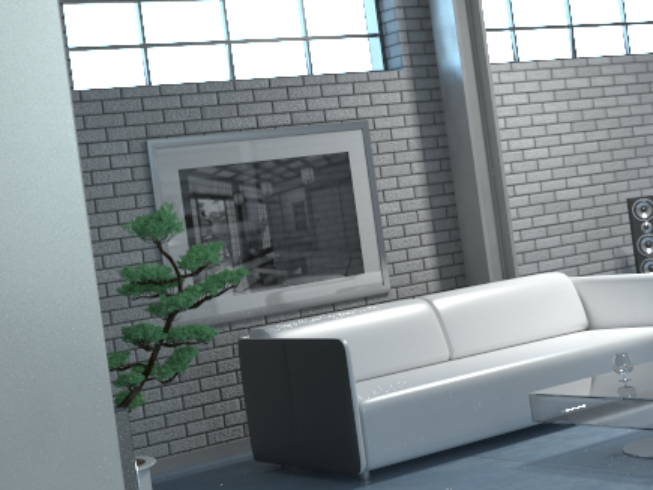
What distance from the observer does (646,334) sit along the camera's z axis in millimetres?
7089

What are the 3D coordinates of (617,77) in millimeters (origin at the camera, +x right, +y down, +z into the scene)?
(1967, -1136, 9144)

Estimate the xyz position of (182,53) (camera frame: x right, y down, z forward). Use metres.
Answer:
(-0.80, -1.06, 7.33)

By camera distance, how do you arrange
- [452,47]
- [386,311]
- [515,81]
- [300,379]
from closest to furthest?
[300,379] < [386,311] < [452,47] < [515,81]

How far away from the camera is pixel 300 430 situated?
20.4ft

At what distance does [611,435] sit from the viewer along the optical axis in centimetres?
639

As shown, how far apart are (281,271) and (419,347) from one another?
0.95 m

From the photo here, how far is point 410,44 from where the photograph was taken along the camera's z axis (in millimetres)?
8058

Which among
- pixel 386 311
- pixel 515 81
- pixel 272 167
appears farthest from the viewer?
pixel 515 81

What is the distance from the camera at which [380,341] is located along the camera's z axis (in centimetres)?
677

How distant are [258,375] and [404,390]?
30.1 inches

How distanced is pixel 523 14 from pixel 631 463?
4032mm

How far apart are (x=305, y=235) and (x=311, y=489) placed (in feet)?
6.17

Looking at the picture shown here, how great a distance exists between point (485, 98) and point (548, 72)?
0.88m

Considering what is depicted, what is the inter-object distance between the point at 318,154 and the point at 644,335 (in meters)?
2.03

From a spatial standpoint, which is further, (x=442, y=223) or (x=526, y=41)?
(x=526, y=41)

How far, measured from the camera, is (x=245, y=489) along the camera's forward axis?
20.3 feet

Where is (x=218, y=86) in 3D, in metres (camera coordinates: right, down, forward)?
(-0.59, -0.86, 7.23)

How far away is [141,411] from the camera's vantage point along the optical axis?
6.83 metres

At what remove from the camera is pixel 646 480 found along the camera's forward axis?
212 inches

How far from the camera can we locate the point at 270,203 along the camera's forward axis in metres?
7.36

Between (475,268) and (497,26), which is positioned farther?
(497,26)

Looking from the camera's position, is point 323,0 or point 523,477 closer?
point 523,477
